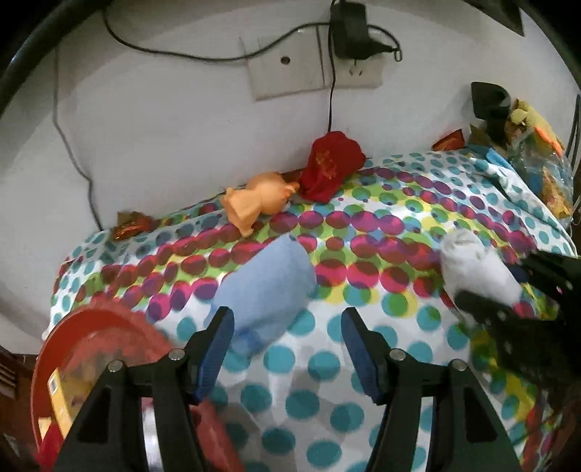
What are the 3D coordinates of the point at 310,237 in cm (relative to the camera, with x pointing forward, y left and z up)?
(22.4, -2.4, 1.3)

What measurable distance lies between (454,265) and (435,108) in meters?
0.293

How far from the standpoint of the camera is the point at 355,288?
18.5 centimetres

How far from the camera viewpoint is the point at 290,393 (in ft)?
0.456

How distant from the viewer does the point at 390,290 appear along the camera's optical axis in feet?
0.582

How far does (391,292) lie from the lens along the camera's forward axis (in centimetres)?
17.7

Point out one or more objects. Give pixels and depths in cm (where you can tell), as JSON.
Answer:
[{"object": "red bowl", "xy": [91, 327]}, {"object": "orange toy animal", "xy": [258, 203], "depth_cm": 22.1}, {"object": "rolled light-blue sock", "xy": [265, 287], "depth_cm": 15.3}, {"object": "red pouch", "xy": [330, 167], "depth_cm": 23.2}]

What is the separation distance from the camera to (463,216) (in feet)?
0.697

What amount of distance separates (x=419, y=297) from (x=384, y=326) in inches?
1.72

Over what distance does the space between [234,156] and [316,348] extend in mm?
238

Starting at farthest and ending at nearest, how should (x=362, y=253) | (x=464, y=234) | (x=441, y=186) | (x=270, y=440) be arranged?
(x=441, y=186) > (x=362, y=253) > (x=464, y=234) > (x=270, y=440)

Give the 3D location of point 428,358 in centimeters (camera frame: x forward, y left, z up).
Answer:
(13.4, -11.1, -8.5)

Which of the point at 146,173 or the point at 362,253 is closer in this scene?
the point at 362,253

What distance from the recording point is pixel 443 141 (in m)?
0.294

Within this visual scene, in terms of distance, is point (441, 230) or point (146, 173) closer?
point (441, 230)

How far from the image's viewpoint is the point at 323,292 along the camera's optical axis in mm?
187

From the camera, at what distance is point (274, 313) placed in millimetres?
154

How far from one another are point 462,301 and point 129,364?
304 millimetres
